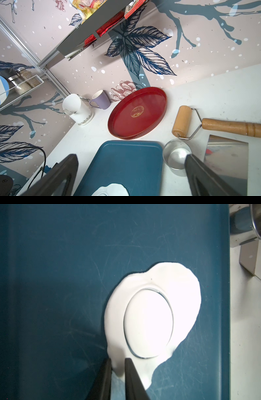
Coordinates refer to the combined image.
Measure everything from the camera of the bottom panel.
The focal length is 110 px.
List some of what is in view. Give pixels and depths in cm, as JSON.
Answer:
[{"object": "dumpling wrapper", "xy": [149, 322], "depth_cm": 11.6}, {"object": "dough", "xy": [183, 292], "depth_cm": 14.1}]

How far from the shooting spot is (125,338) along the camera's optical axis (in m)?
0.10

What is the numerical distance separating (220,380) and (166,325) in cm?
14.9

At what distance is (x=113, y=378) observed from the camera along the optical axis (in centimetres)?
9.9

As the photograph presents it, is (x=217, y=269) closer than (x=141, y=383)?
No

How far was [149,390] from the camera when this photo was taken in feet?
0.21

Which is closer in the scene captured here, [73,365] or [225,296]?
[73,365]

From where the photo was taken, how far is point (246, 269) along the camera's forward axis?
248 millimetres

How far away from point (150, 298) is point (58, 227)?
9.8 centimetres

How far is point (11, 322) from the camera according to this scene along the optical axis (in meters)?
0.06

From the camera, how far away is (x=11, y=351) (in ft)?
0.21

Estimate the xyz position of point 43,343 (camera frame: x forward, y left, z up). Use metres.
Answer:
(0.074, 0.062, -0.028)

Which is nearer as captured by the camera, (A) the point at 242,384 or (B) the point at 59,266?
(B) the point at 59,266

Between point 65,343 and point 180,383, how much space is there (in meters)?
0.14

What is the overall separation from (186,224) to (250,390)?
1.120ft

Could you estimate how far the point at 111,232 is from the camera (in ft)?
0.32

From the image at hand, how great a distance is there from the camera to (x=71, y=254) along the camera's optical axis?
0.08m

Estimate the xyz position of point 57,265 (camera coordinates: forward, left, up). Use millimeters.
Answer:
(77, 55, 25)
